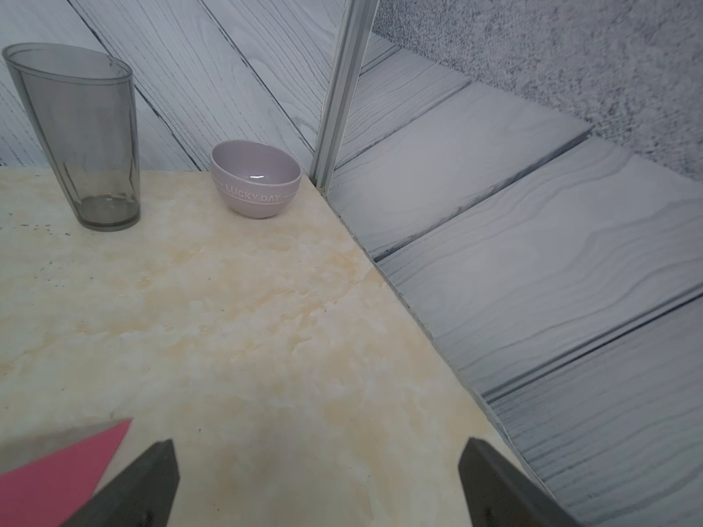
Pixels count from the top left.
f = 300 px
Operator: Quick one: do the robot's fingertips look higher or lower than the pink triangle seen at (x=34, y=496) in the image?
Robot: The robot's fingertips are higher in the image.
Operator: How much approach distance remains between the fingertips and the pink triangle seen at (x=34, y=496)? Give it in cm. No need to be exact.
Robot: Roughly 3 cm ahead of the tips.
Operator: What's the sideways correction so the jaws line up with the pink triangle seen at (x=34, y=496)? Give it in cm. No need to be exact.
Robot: Looks like 16 cm to the left.
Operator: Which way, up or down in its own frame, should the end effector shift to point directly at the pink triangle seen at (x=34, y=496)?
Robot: Shift down.
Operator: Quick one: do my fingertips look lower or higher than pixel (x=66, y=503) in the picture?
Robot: The fingertips are higher in the picture.
